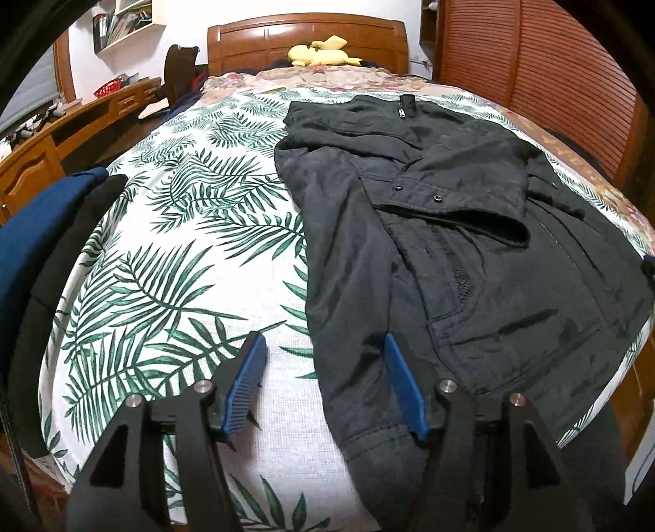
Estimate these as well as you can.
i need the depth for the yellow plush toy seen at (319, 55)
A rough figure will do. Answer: about 1142 mm
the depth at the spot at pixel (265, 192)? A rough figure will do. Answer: about 242 mm
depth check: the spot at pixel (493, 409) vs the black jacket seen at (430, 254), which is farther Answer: the black jacket seen at (430, 254)
